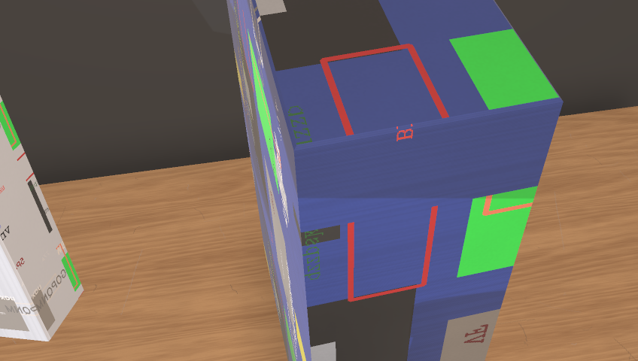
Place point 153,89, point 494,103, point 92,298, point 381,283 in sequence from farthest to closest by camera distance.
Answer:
point 153,89 > point 92,298 > point 381,283 > point 494,103

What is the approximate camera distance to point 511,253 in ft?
0.635

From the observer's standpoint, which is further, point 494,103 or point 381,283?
point 381,283

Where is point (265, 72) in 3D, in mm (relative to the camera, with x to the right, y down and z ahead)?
(-14, -28, 182)

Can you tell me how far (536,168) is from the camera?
16.8 centimetres

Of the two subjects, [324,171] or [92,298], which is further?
[92,298]

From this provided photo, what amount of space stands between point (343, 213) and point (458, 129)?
0.033m

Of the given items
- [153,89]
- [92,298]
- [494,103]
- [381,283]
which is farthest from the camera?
[153,89]

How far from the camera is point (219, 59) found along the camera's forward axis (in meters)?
0.492

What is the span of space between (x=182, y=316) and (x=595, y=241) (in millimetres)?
283

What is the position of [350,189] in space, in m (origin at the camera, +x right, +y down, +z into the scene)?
(0.007, 0.002, 0.158)

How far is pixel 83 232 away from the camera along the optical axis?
505 millimetres

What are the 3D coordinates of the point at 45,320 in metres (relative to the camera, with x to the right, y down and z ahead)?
(-0.095, 0.049, 0.245)

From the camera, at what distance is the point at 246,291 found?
0.467m

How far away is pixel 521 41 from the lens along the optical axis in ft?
0.542

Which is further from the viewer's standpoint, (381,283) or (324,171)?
(381,283)

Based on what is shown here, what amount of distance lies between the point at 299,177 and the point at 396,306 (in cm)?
6.6

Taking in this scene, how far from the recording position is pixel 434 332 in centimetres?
21.7

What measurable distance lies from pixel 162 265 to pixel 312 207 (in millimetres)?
344

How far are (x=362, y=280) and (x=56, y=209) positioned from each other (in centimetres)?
39.0

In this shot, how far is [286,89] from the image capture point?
0.514 feet

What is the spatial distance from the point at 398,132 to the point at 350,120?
1.0 centimetres

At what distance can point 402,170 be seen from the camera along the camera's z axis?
0.157 m
